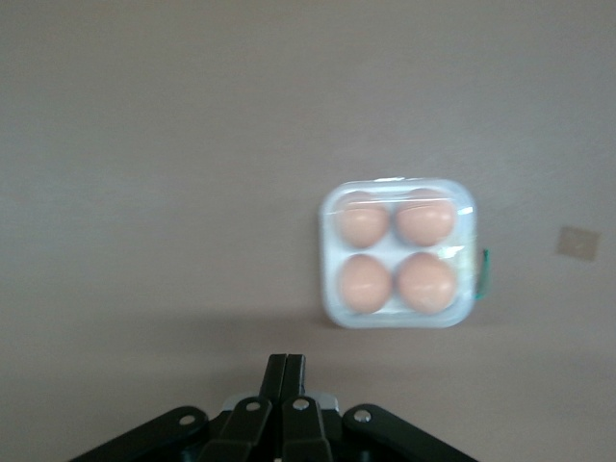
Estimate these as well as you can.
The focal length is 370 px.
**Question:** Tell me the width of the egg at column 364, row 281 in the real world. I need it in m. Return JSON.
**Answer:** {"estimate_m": 0.038}

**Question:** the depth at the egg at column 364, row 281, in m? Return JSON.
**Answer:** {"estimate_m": 0.254}

